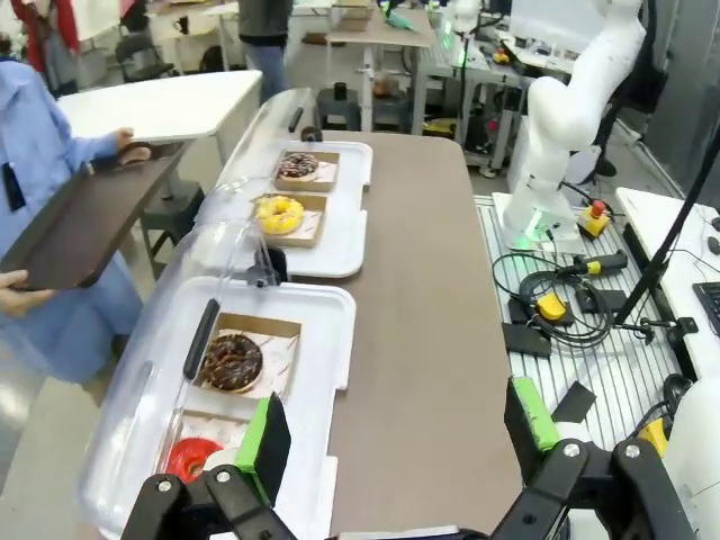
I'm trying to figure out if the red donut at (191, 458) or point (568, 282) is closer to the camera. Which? The red donut at (191, 458).
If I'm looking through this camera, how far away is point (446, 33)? 253.1 cm.
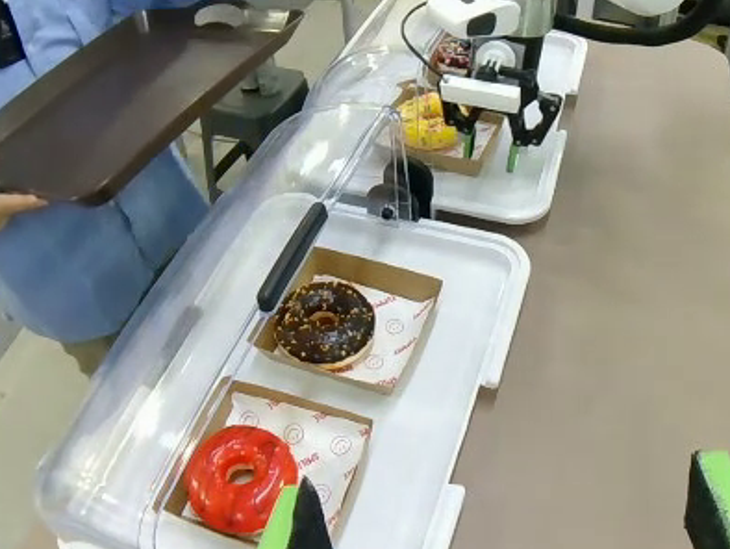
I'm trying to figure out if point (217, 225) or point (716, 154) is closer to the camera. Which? Point (217, 225).
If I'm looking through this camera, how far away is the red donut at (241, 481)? 51.1 cm.
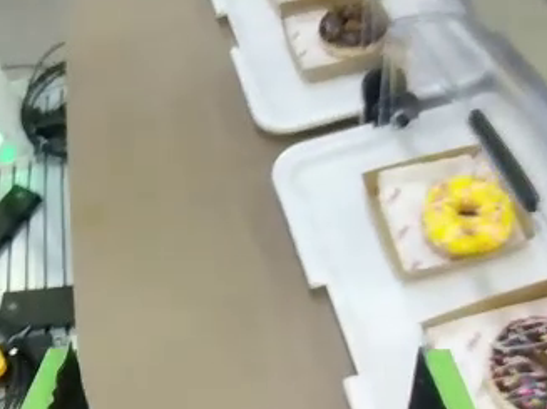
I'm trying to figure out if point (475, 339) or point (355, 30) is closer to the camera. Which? Point (475, 339).
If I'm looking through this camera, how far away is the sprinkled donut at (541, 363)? 46.9 cm.
